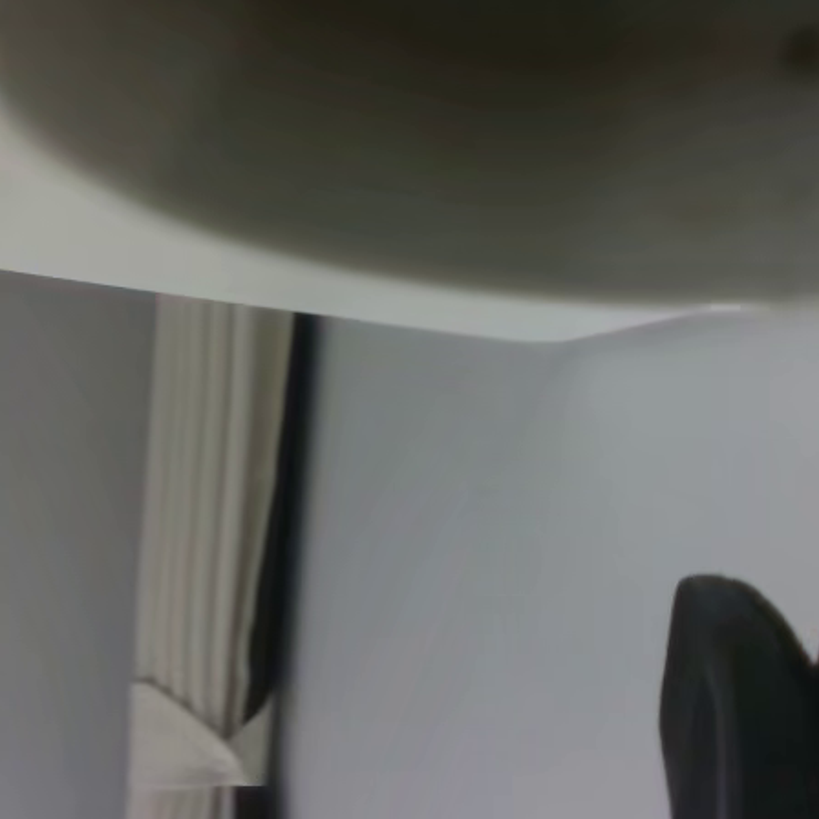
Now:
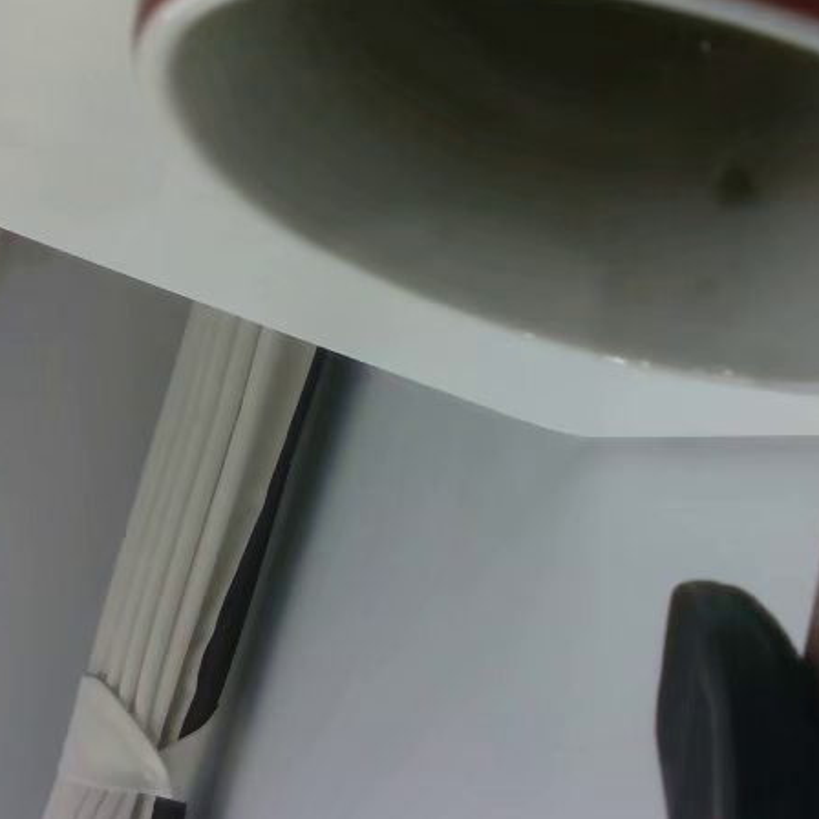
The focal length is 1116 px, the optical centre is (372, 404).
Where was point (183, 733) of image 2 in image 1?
[246, 719]
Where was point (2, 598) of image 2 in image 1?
[35, 625]
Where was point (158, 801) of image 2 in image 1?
[235, 790]
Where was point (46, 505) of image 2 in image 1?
[56, 523]
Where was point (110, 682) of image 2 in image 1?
[161, 683]
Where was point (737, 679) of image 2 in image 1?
on the gripper
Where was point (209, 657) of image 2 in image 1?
[253, 638]
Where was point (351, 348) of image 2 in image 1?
[322, 301]
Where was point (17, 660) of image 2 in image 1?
[64, 682]
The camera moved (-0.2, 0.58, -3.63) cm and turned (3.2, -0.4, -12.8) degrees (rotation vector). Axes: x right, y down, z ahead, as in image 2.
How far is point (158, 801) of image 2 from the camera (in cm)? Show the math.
Same point in image 1: (235, 790)
Lens distortion: small
Corrected for the turn = (235, 790) rotated by (-3.2, 0.4, 12.8) degrees = (149, 820)
Shift in y = 820 - 801 = 19 px
Pixels from centre = 820 - 404 = 416 px
Depth = (focal length · move down - pixels from centre · move ahead) / shift = (1116 · 0.58 - 416 · (-3.63)) / 19 = (647.28 - (-1510.08)) / 19 = 2157.36 / 19 = 113.5 cm
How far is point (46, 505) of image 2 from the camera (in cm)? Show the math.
Same point in image 1: (56, 523)
Lens distortion: small
Corrected for the turn = (56, 523) rotated by (-3.2, 0.4, 12.8) degrees = (37, 513)
Shift in x = 37 - 46 = -9 px, too small to triangulate
Depth by eye ≈ 140.3 cm
